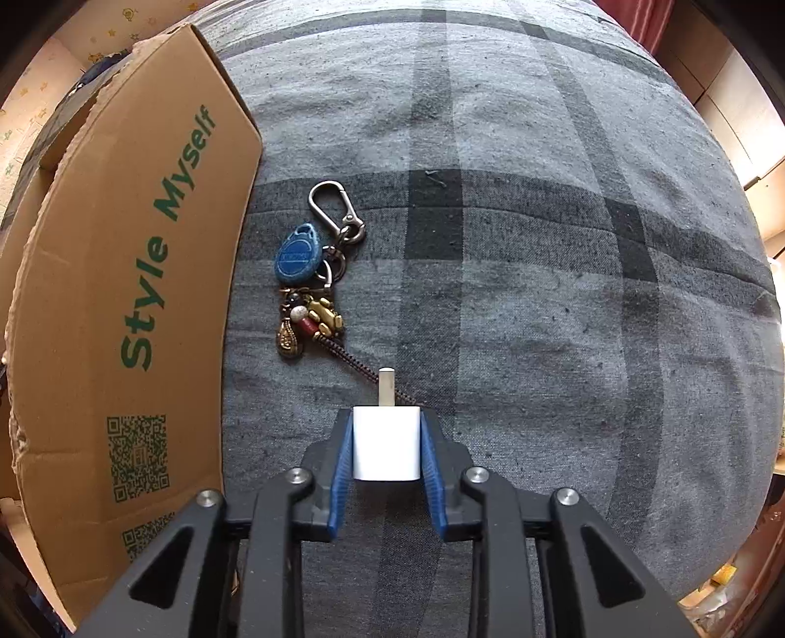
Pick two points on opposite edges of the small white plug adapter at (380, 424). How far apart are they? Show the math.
True size ≈ 2.6 cm
Edge pixels: (353, 424), (420, 424)
Apparent size = 420 − 353 = 67 px
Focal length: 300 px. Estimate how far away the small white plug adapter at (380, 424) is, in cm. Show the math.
Depth = focal length × true size ÷ apparent size = 300 × 2.6 ÷ 67 = 11.6 cm
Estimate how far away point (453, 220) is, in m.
0.140
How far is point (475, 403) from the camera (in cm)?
12.6
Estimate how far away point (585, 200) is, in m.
0.131
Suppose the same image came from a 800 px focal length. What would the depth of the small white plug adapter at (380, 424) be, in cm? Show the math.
Depth = focal length × true size ÷ apparent size = 800 × 2.6 ÷ 67 = 31.0 cm
